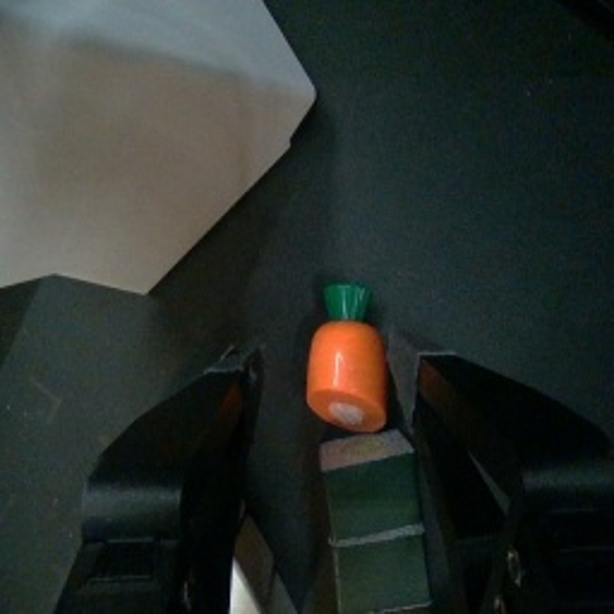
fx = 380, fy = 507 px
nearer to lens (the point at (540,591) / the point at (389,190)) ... point at (540,591)
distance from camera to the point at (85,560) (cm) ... 6.9
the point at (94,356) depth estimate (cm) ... 18.4
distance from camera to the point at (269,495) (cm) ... 17.6
